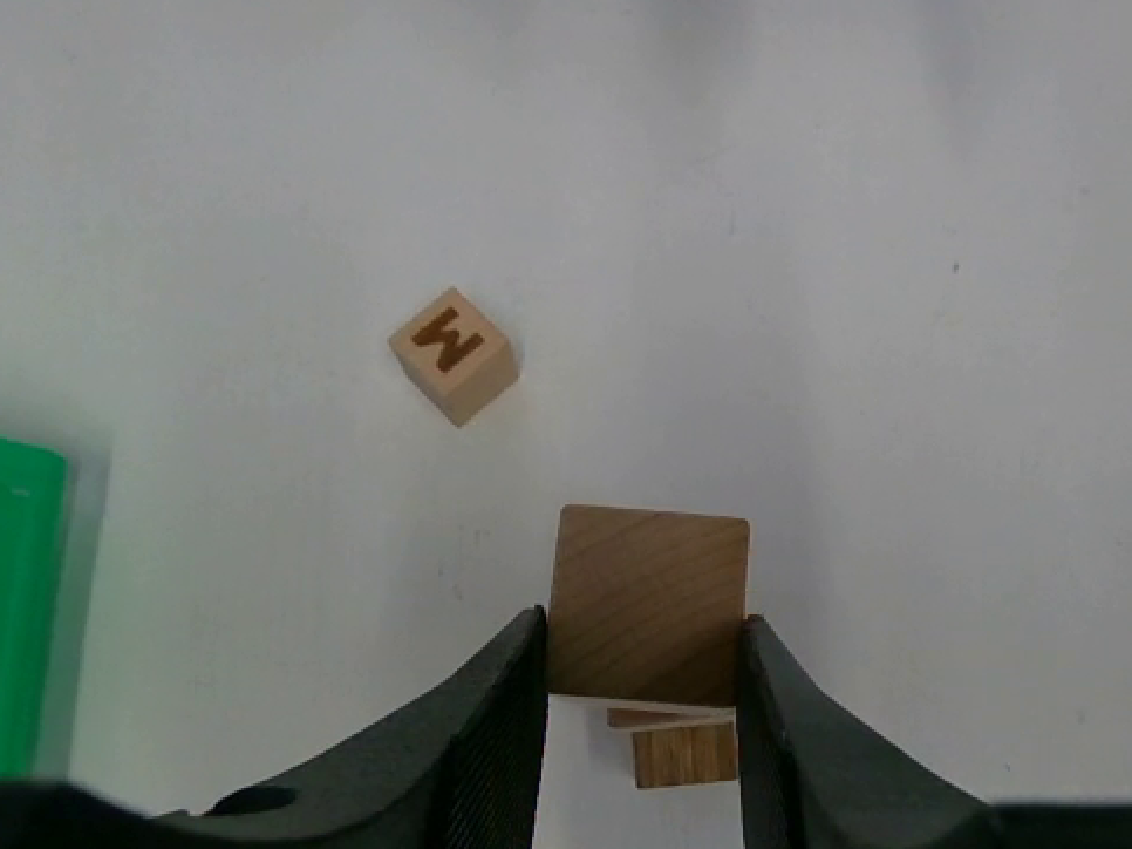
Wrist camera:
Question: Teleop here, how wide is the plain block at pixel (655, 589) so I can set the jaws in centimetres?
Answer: 2.9 cm

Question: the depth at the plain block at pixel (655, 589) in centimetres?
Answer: 14.1 cm

